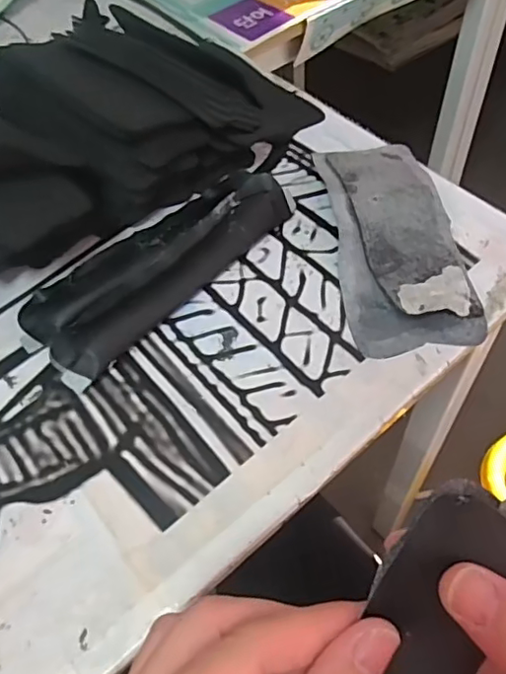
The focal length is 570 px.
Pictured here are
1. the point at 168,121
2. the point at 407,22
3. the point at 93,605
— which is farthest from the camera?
the point at 407,22

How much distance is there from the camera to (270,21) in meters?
0.703

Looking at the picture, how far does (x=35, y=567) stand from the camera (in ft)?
1.107

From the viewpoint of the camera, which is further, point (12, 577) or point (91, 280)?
point (91, 280)

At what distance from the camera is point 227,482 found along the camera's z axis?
1.177 ft

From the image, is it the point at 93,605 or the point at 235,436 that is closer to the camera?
the point at 93,605

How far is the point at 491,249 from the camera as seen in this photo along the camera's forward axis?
0.453 metres

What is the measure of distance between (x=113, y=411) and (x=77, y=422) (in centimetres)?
2.6

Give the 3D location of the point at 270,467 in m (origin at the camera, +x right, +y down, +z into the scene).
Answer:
(0.011, 0.082, 0.361)

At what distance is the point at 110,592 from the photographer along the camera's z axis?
12.84 inches

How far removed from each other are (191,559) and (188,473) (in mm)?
53

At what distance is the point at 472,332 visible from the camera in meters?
0.407

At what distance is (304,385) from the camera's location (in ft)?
1.284

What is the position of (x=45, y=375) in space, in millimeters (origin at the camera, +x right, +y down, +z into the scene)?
(-148, 27, 411)

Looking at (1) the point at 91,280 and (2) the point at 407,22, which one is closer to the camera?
(1) the point at 91,280

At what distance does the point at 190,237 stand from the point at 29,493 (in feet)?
0.731

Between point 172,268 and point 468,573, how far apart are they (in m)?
0.332

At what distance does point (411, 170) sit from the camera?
0.498 meters

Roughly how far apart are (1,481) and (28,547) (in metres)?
0.050

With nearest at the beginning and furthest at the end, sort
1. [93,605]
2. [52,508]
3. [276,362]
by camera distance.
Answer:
1. [93,605]
2. [52,508]
3. [276,362]

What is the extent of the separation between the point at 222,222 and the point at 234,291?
0.062m

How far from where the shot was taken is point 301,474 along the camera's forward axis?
0.357 meters

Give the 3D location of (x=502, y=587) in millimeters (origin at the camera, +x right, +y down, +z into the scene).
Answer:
(75, 75, 172)
